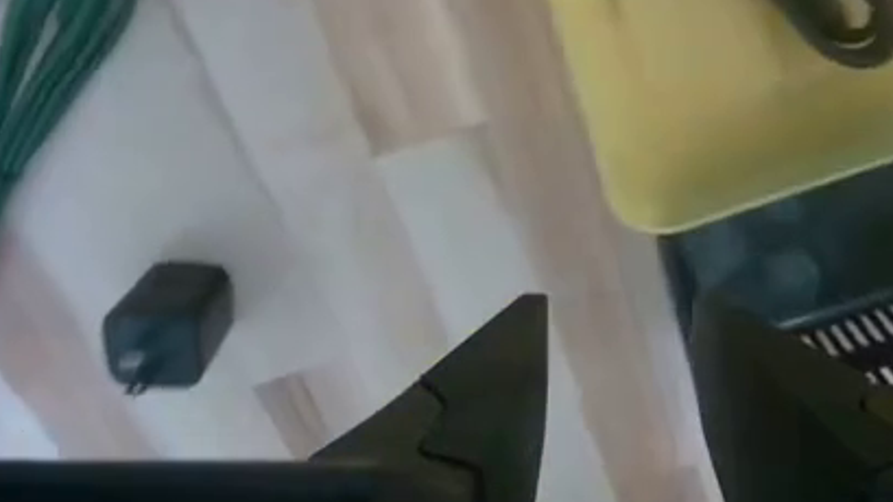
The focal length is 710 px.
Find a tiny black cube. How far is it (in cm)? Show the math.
Position in the image: (167, 324)
Edges: (102, 334), (232, 318)
Size in pixels = √((232 - 102)² + (334 - 318)²) = 131 px
True size ≈ 4.5 cm
Distance from the camera = focal length × true size / size in pixels = 710 × 4.5 / 131 = 24.4 cm
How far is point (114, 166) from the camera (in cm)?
26.0
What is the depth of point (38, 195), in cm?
26.1
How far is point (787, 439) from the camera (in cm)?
7.3
